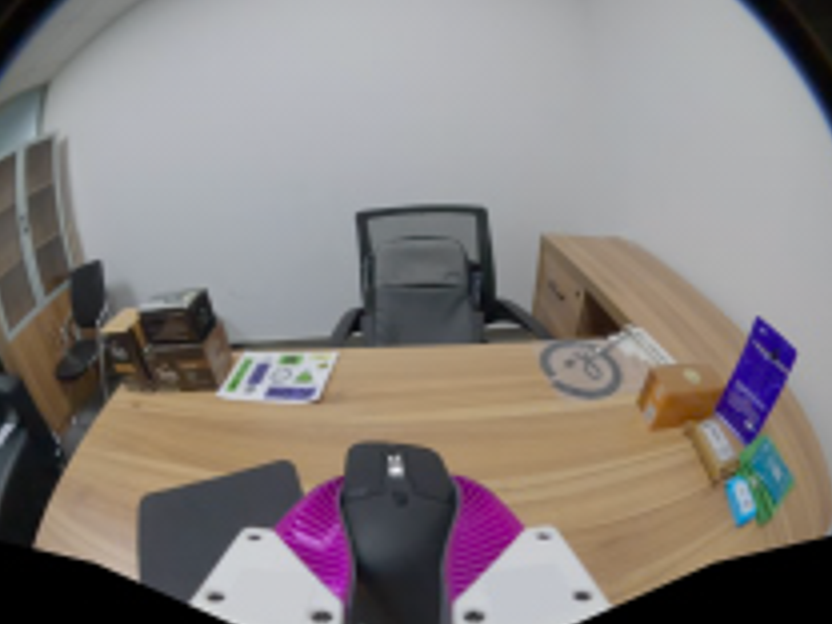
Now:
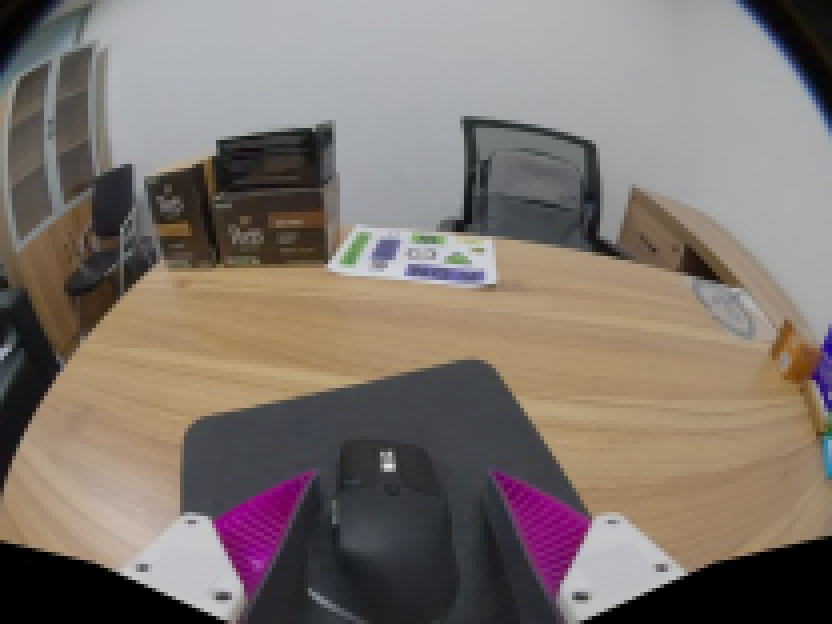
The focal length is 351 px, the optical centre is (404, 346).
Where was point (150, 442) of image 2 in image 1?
[123, 506]
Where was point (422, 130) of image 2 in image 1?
[344, 213]
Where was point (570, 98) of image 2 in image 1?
[478, 154]
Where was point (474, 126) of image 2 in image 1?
[366, 218]
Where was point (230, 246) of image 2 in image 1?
[160, 380]
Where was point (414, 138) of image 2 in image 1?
[338, 221]
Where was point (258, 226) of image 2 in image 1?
[172, 369]
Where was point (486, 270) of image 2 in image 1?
[317, 386]
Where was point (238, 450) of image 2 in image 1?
[161, 511]
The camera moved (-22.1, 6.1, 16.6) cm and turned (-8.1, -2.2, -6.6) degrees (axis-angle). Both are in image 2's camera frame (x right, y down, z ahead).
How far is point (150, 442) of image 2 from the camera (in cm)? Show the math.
Match in image 1: (123, 506)
Lens distortion: too large to triangulate
Depth by eye ≈ 21.8 cm
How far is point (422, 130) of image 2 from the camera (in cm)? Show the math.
Match in image 1: (344, 213)
Lens distortion: too large to triangulate
Depth by eye ≈ 132.4 cm
